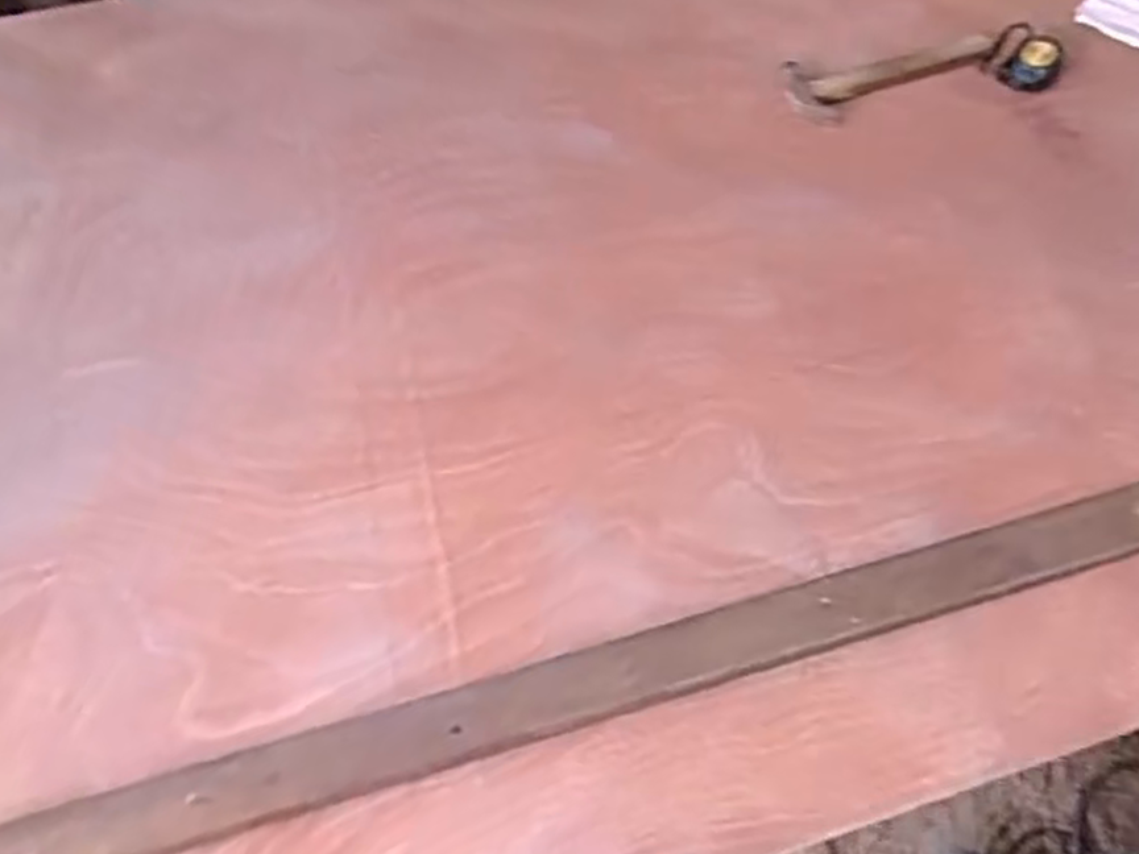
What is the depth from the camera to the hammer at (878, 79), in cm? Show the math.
Edge pixels: (785, 86), (992, 56)
Physical span across the line of sight ≈ 24.2 cm
Span in the image = √((992 − 785)² + (86 − 56)²) = 209 px
Focal length ≈ 920 px
Depth = focal length × physical span / span in the image = 920 × 24.2 / 209 = 106.5 cm
